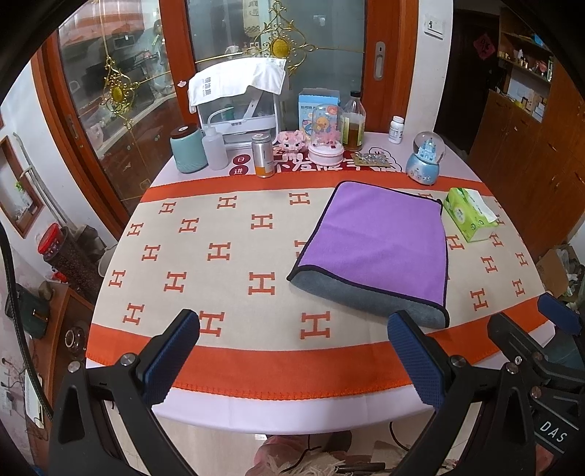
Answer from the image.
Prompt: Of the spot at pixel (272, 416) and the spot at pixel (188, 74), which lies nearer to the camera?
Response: spot at pixel (272, 416)

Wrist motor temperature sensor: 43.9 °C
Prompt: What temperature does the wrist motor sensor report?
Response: 43.9 °C

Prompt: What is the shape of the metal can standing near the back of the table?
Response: The can is cylindrical.

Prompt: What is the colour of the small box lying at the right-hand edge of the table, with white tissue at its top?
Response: The box is green.

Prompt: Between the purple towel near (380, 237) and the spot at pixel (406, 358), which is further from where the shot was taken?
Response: purple towel near (380, 237)

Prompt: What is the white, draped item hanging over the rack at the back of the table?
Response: It is a white cloth.

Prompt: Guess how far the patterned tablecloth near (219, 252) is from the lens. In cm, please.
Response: 43.5

